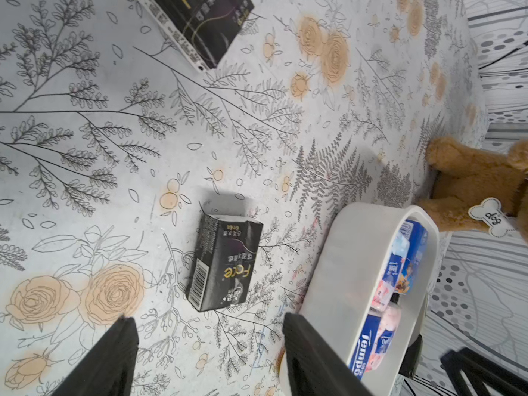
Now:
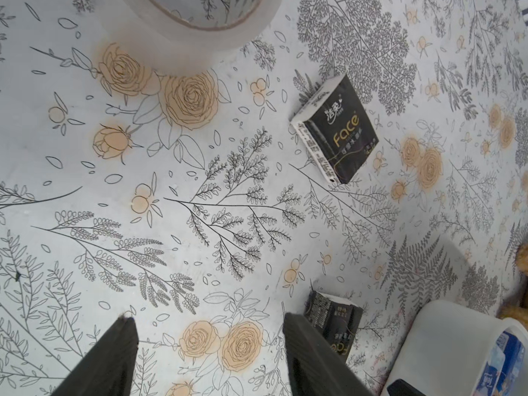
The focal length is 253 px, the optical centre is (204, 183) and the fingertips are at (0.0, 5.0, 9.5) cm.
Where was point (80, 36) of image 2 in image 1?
out of view
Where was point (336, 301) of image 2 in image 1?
[227, 220]
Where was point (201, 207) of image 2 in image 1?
out of view
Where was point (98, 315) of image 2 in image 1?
out of view
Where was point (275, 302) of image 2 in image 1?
[154, 235]
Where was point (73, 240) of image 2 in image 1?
out of view
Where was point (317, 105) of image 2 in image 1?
out of view
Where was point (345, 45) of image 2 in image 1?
out of view
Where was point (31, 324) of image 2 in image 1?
out of view
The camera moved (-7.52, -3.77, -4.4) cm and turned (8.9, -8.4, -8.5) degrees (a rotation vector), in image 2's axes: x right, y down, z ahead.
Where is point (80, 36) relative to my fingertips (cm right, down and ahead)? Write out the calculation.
Same point in image 1: out of view, so can't triangulate
Depth by eye: about 13.4 cm
Right of the camera: about -6.6 cm
Down from the camera: about -7.3 cm
Offset = (right, down, depth) - fingertips = (-6.6, -7.3, 13.4) - (0.0, 5.0, 9.5) = (-6.6, -12.3, 3.9) cm
Between the fingers? no
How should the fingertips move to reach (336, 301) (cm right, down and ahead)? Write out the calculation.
Same point in image 1: (227, 220)
Lens distortion: small
With the camera's turn undone = (227, 220) rotated by (-8.9, 8.4, 8.5) degrees = (258, 269)
Disparity in x = 258 - 336 = -78 px
Pixels from centre = 258 - 204 = 54 px
Depth = (focal length * move right - pixels from centre * move ahead) / disparity = (253 * (-7.52) - 54 * (-4.4)) / (-78) = (-1902.56 - (-237.6)) / (-78) = -1664.96 / (-78) = 21.3 cm
Right of the camera: about 11.1 cm
Down from the camera: about 9.3 cm
Offset = (right, down, depth) - fingertips = (11.1, 9.3, 21.3) - (0.0, 5.0, 9.5) = (11.1, 4.3, 11.8) cm
Between the fingers? no
